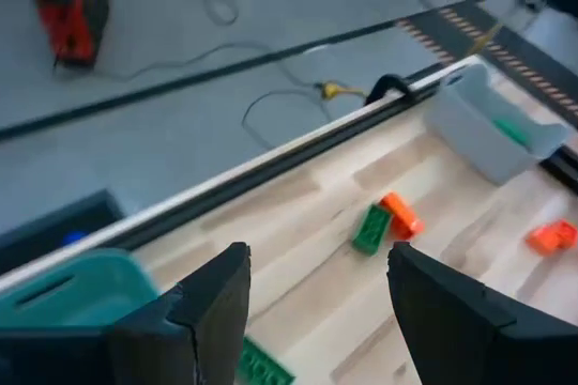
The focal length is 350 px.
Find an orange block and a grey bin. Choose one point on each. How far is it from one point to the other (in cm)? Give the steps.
Orange block: at (406, 225), depth ≈ 44.9 cm
Grey bin: at (465, 110), depth ≈ 54.4 cm
Offset in the image plane ≈ 21.4 cm
Depth offset = 54.4 − 44.9 = 9.5 cm
Total distance = √(offset in the image plane² + depth offset²) = √(21.4² + 9.5²) = 23.4 cm
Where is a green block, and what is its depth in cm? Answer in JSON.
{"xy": [369, 234], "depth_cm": 43.9}
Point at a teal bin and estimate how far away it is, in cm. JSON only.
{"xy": [96, 288], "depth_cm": 32.6}
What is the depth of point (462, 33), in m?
2.668
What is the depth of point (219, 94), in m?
1.749
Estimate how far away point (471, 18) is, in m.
2.857
